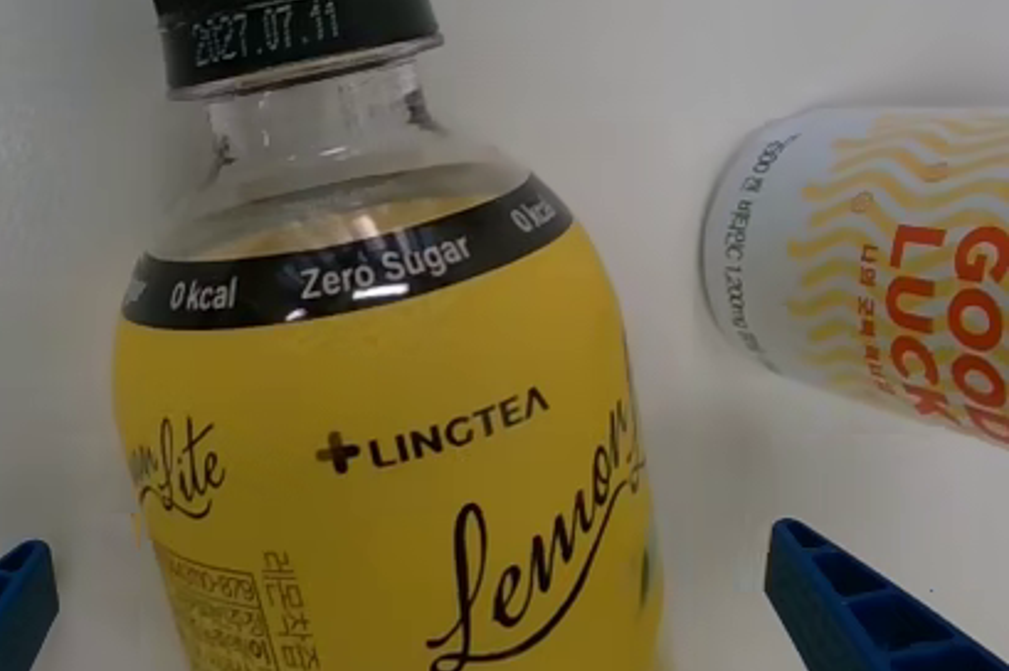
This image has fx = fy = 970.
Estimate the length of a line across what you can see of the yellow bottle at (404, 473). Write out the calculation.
Physical span ~ 5.7 cm
Edge pixels: (143, 513), (638, 438)
Span in the image = sqrt((638 - 143)**2 + (513 - 438)**2) = 501 px
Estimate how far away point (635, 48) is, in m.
0.17
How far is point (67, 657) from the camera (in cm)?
14.7
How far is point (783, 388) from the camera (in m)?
0.20
